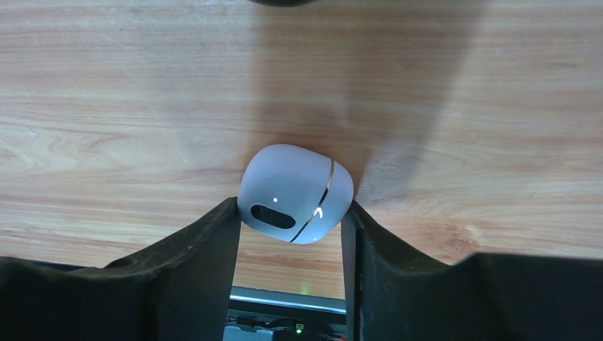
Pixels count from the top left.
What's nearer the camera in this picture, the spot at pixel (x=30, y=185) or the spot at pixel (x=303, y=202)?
the spot at pixel (x=303, y=202)
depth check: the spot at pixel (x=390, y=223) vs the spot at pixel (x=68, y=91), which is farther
the spot at pixel (x=390, y=223)
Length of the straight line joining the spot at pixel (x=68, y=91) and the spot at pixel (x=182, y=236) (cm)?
8.1 cm
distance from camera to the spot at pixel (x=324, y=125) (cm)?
11.5 cm
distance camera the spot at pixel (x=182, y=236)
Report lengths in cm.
9.5 cm
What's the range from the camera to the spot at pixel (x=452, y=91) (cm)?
9.6 cm
